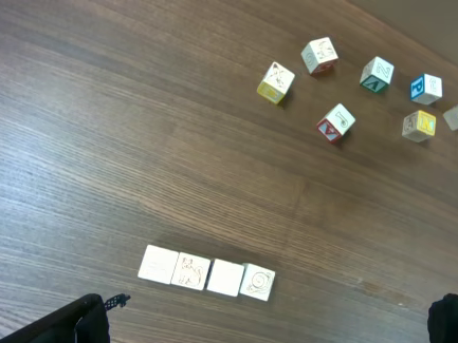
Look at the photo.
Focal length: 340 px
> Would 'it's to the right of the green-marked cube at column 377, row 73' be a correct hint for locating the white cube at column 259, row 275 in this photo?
No.
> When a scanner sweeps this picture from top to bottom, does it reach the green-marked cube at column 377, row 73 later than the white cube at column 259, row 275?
No.
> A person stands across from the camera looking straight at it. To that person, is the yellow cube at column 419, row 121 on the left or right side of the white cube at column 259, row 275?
Left.
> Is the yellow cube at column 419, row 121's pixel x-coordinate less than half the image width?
No.
